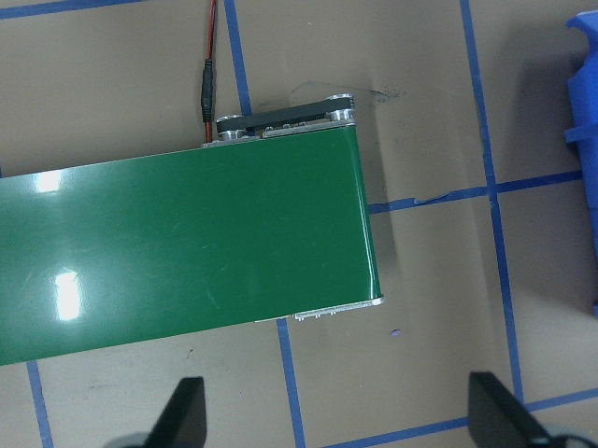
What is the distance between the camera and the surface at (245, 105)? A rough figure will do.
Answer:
0.42 m.
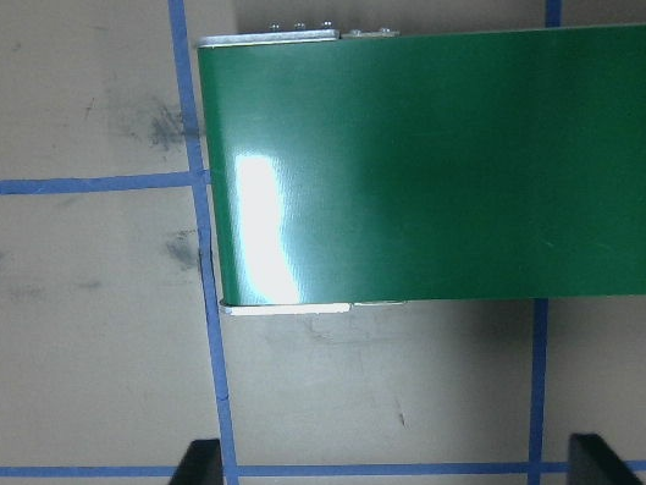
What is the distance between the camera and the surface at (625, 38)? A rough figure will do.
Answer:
0.30 m.
